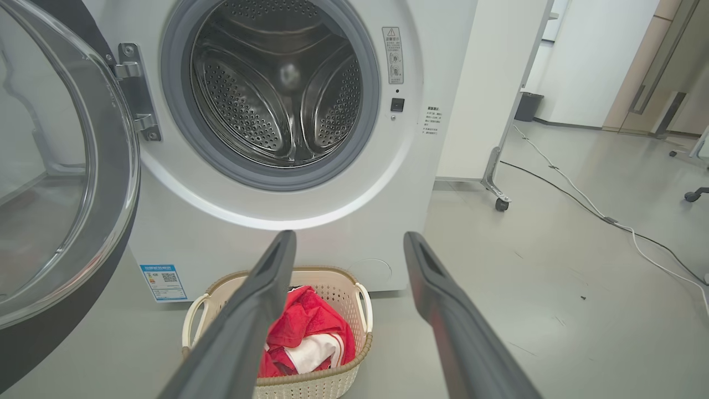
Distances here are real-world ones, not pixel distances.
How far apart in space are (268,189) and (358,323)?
1.014 feet

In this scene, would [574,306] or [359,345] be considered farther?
[574,306]

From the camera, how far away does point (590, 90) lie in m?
3.004

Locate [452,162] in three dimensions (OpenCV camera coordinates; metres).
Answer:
(0.451, -0.237, 1.250)

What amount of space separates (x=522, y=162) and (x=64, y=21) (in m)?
2.124

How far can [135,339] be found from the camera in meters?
0.550

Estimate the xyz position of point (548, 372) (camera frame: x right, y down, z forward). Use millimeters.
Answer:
(424, 346, 574)

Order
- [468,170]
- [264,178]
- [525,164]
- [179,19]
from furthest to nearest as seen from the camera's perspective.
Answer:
[525,164], [468,170], [264,178], [179,19]

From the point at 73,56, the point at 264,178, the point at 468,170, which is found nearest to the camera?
the point at 73,56

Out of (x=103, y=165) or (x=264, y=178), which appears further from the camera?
(x=264, y=178)

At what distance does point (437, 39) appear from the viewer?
1.302ft

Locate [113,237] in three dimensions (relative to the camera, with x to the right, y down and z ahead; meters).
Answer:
(-0.275, 0.027, 0.299)

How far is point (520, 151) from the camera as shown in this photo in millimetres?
2060

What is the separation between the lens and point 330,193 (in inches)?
20.65

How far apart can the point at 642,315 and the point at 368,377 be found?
2.663 ft

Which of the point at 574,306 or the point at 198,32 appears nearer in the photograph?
the point at 198,32

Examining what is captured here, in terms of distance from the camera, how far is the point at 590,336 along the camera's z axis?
65.9cm

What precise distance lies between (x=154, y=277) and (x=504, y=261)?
3.216 ft

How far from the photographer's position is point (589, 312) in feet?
2.387

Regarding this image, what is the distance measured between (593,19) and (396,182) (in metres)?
3.759

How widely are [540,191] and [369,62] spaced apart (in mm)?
1391

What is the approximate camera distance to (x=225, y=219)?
1.659 ft

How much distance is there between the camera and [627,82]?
298.7 centimetres
